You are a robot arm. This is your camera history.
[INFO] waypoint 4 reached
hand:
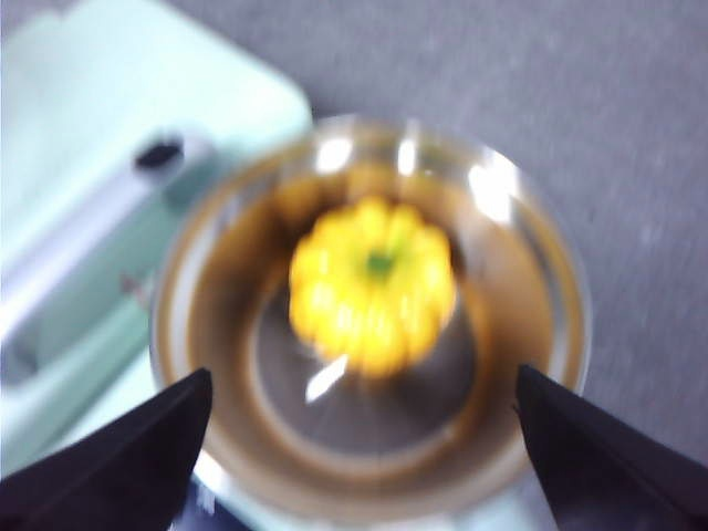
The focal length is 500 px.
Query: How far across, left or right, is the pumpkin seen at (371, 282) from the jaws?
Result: 0.1 inches to the right
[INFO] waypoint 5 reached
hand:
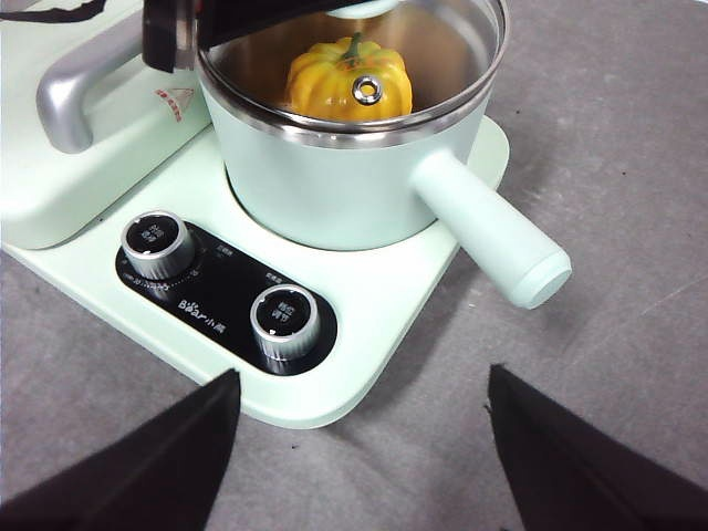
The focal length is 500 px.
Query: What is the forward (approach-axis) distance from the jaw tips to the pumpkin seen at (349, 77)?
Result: 8.4 inches
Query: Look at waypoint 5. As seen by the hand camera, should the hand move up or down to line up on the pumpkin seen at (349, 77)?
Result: up
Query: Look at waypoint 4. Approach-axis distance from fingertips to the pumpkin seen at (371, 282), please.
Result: 3.9 inches
